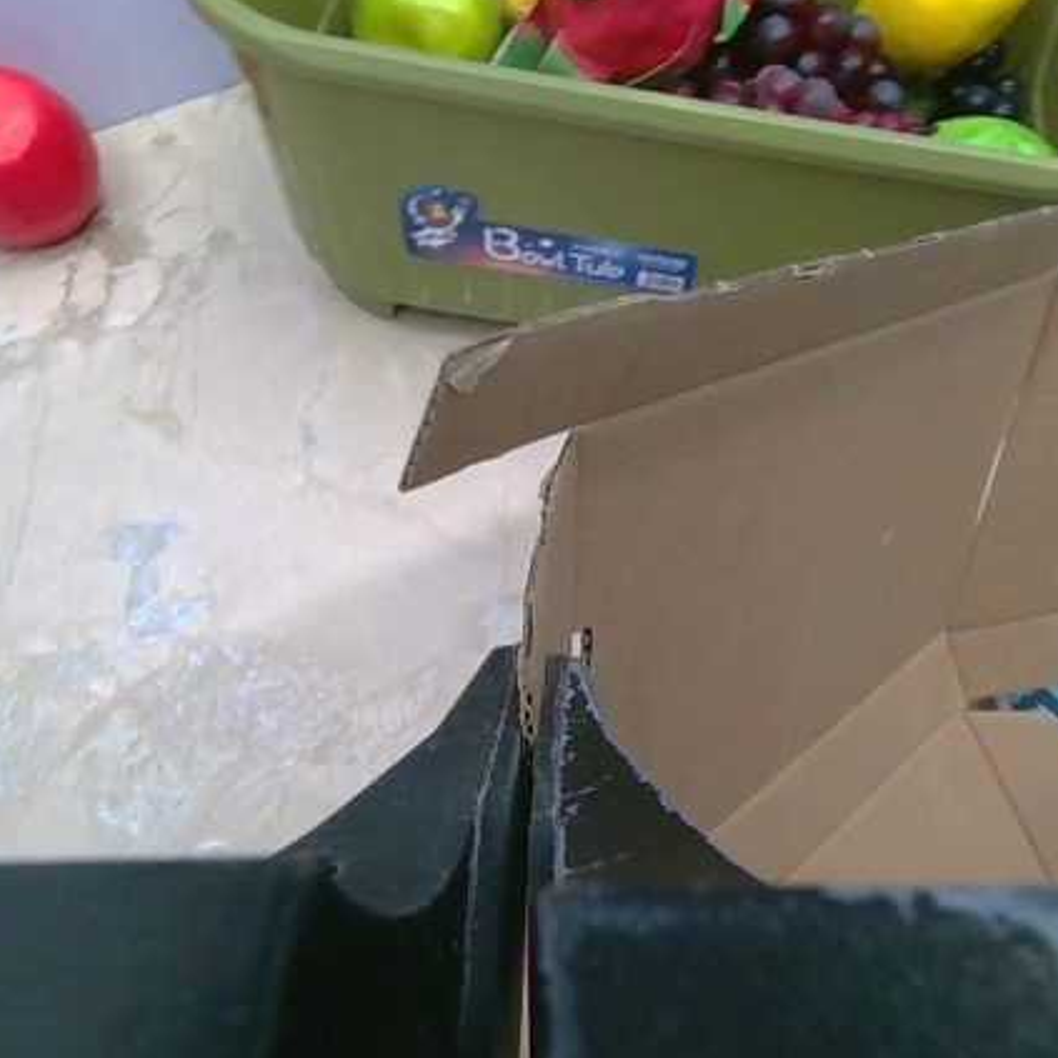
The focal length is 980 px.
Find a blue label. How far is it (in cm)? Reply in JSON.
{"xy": [441, 223], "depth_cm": 38.7}
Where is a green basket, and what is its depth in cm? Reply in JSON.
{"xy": [391, 141], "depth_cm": 35.0}
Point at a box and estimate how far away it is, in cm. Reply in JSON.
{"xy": [854, 506], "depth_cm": 24.1}
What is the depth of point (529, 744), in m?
0.106
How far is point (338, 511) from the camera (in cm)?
42.2
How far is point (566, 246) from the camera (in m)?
0.388
